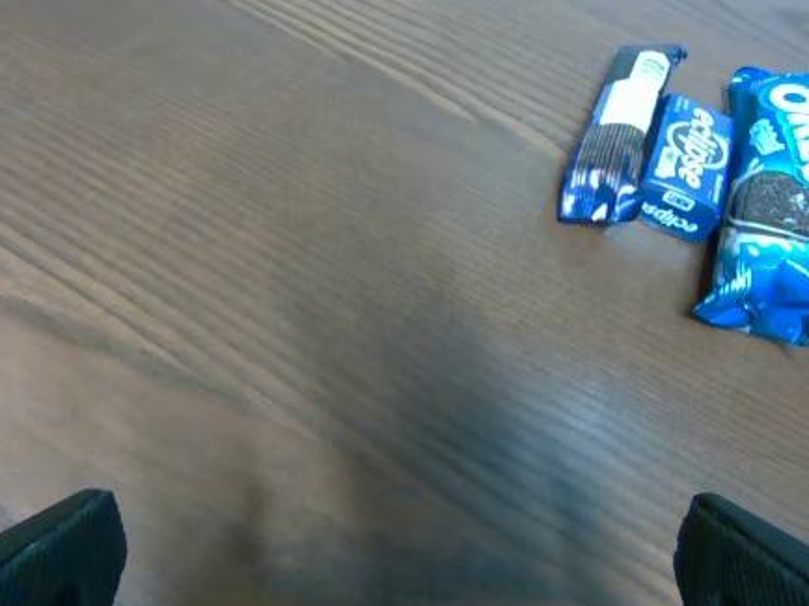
[request] Is the hand placed to the right of the Oreo packet at (770, 299)?
[reply] no
[request] Which direction, right or left, gets the Oreo packet at (770, 299) over to the bar packet at (601, 200)?
[reply] left
[request] Does a forward move of 30 cm leave the gripper's fingertips short of the blue Eclipse gum pack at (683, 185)?
[reply] no
